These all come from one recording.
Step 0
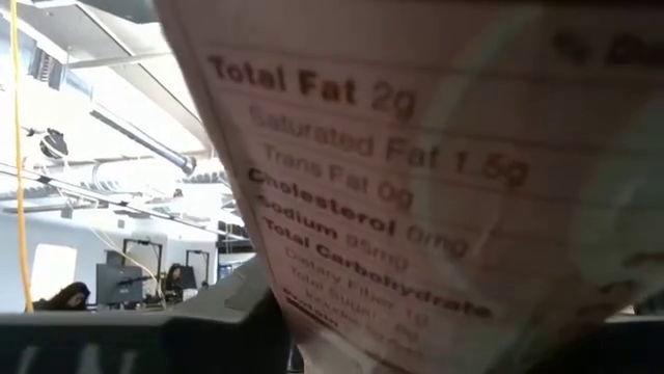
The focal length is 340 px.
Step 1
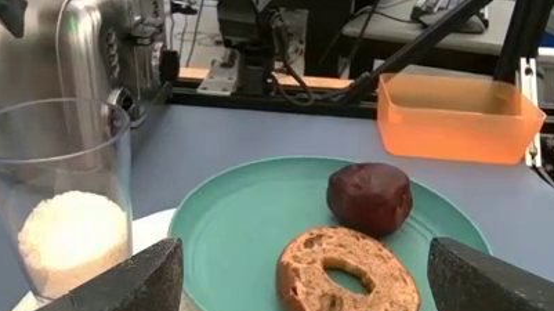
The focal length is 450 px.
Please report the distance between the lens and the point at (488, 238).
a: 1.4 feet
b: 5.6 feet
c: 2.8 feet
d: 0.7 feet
a

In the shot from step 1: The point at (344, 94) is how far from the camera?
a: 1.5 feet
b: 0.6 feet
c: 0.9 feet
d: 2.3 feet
d

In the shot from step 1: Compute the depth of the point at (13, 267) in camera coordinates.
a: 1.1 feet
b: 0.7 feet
a

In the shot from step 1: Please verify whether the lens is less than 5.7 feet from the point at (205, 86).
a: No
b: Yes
b

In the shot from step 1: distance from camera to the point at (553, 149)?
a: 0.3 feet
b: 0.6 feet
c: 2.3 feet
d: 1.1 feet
c

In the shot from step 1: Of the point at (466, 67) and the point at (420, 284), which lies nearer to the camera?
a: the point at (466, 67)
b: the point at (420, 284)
b

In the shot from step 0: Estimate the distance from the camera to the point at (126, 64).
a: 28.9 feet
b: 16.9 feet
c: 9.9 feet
c

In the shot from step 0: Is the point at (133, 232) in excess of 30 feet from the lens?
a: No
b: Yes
a

